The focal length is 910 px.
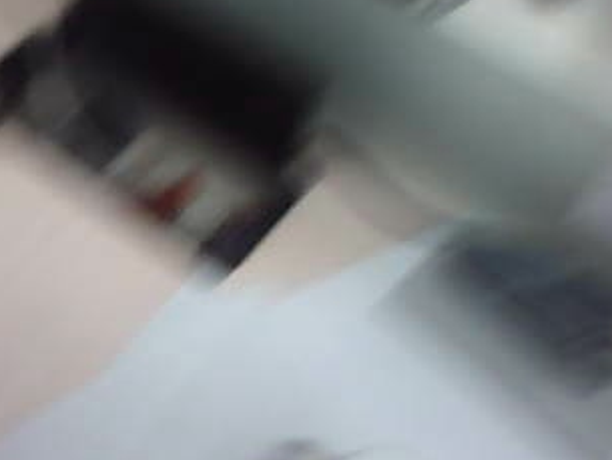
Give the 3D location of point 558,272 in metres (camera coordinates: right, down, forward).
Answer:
(0.171, 0.028, 0.620)

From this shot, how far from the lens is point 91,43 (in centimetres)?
72.5

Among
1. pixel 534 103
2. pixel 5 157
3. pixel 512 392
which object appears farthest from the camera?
pixel 5 157

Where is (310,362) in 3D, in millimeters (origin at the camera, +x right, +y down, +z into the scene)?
(3, 86, 608)

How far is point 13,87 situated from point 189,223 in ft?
0.600

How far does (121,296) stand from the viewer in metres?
0.616

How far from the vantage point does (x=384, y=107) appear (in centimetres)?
65.6

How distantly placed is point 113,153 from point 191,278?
122 millimetres

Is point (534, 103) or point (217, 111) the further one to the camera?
point (217, 111)

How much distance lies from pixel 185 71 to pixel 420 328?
258 mm

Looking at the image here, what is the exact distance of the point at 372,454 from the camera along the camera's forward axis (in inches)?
22.85

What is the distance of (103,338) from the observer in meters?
0.597

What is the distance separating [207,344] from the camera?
0.605 metres

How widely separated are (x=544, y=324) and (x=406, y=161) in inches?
6.04

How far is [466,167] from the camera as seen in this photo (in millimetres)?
649

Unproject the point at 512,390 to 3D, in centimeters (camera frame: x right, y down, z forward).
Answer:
(13.7, 10.6, 61.8)

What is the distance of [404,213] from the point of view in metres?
0.687

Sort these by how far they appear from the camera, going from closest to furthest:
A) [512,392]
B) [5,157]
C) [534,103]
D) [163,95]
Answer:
[534,103], [512,392], [5,157], [163,95]

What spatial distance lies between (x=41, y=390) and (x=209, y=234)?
156 mm

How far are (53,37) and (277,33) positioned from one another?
195mm

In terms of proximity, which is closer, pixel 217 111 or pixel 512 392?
pixel 512 392

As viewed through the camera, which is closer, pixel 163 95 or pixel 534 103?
pixel 534 103

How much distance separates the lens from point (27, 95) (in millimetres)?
701
